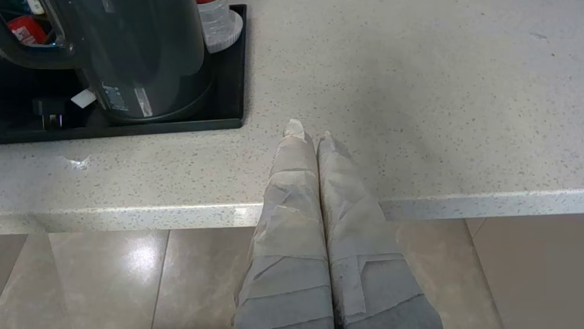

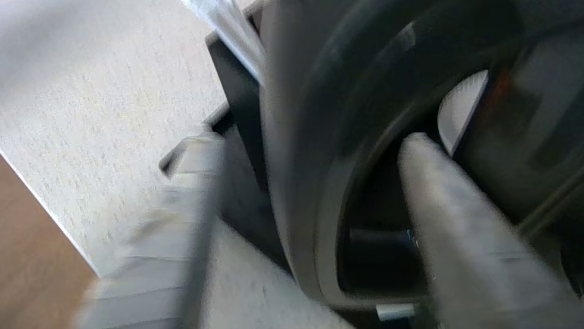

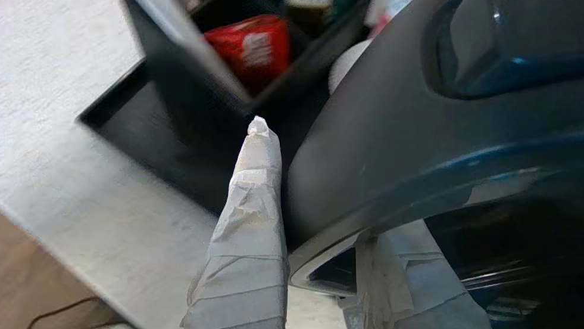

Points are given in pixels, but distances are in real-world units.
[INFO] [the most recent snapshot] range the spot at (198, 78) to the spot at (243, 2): 0.076m.
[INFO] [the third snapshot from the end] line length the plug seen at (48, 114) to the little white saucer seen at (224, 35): 0.219m.
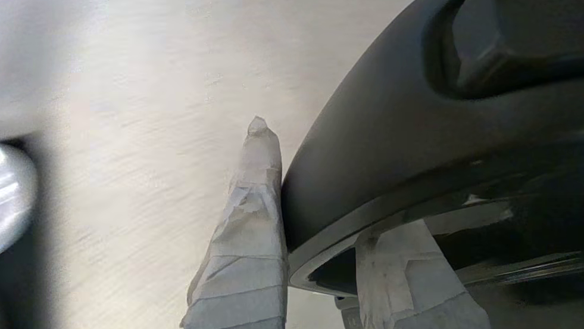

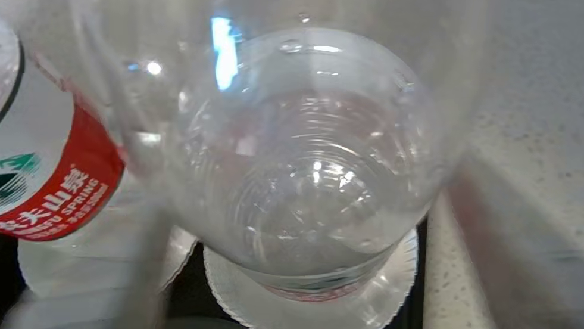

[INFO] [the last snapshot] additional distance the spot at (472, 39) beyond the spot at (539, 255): 0.042m.
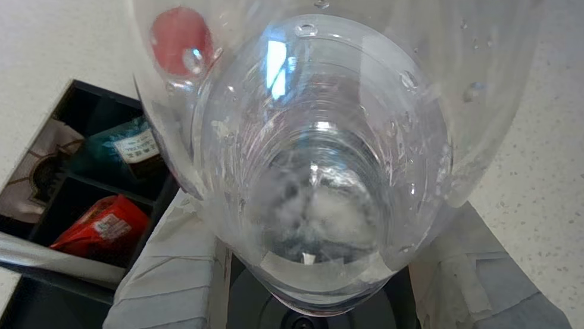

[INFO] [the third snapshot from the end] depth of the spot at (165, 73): 0.338m.
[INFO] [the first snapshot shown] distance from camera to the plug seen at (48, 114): 0.397m.
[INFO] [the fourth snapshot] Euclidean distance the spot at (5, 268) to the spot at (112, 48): 0.203m.
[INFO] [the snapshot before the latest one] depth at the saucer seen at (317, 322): 0.149m.
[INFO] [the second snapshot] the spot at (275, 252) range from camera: 0.250m.
